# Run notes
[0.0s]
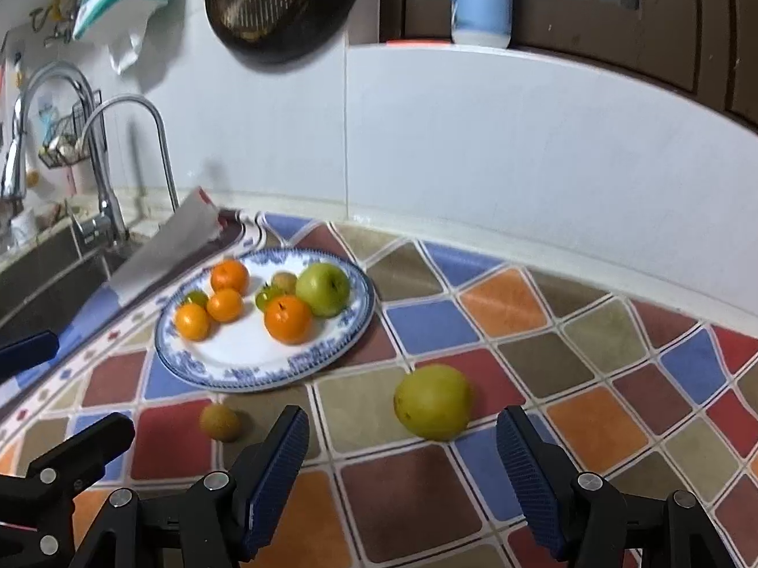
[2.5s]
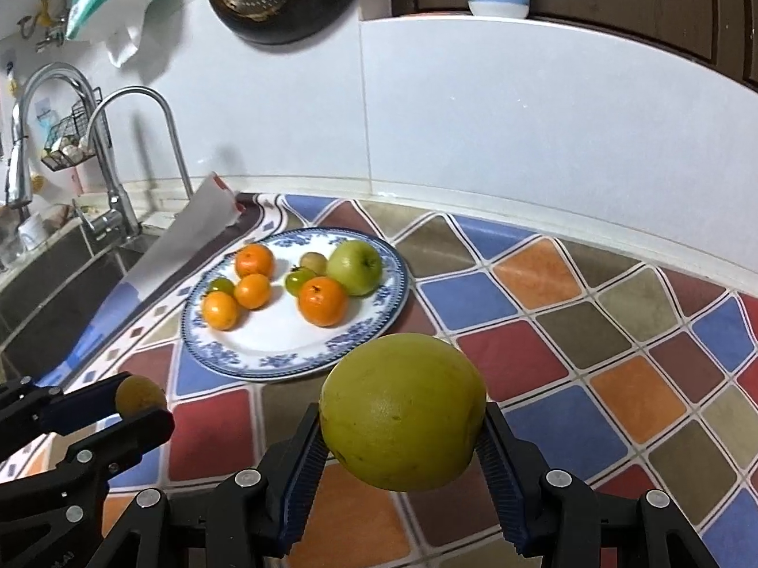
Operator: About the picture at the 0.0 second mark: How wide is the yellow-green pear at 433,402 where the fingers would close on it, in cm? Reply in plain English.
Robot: Just about 4.9 centimeters.
